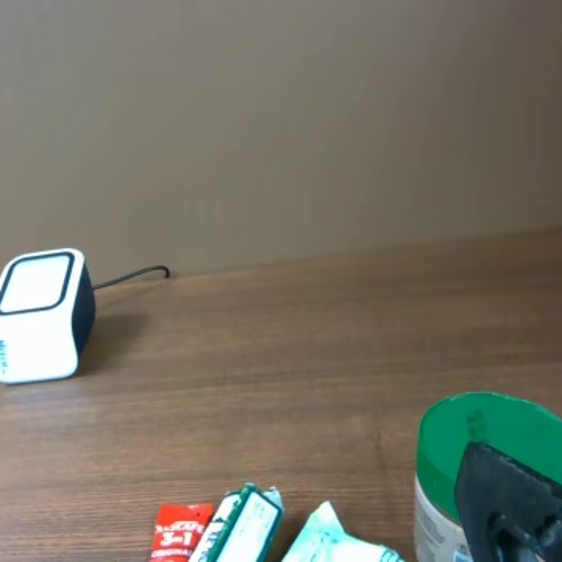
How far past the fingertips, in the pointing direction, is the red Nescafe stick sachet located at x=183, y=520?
13.0 centimetres forward.
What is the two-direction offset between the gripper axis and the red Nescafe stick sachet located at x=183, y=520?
It's 1.7 centimetres to the left and 17.0 centimetres down in the gripper's frame.
